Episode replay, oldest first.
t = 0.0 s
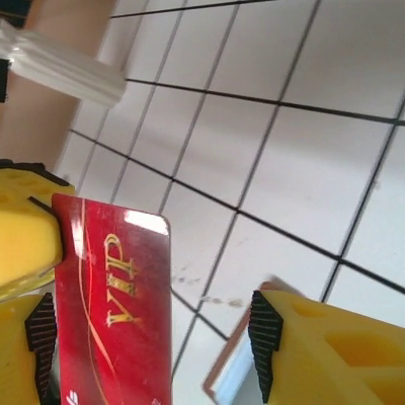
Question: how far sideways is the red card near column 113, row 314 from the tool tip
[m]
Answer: The off-center distance of the red card near column 113, row 314 from the gripper centerline is 0.01 m to the left.

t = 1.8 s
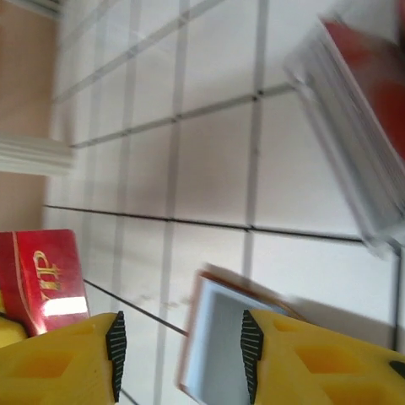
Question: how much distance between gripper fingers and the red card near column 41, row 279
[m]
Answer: The Euclidean distance from the gripper fingertips to the red card near column 41, row 279 is 0.07 m.

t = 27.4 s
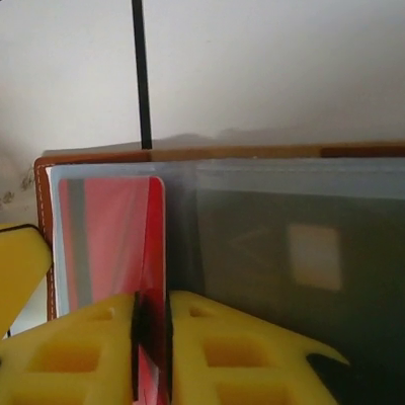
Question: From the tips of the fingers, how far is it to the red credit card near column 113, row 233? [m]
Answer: The red credit card near column 113, row 233 sits 0.03 m from the gripper's fingertips.

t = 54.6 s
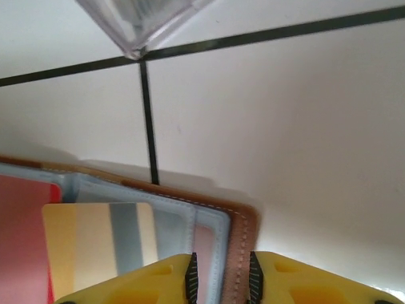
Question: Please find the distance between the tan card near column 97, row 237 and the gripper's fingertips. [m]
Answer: Straight-line range from the fingertips to the tan card near column 97, row 237: 0.06 m.

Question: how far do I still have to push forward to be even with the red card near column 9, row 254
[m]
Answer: In the pointing direction, the distance still to close between the jaws and the red card near column 9, row 254 is 0.04 m.

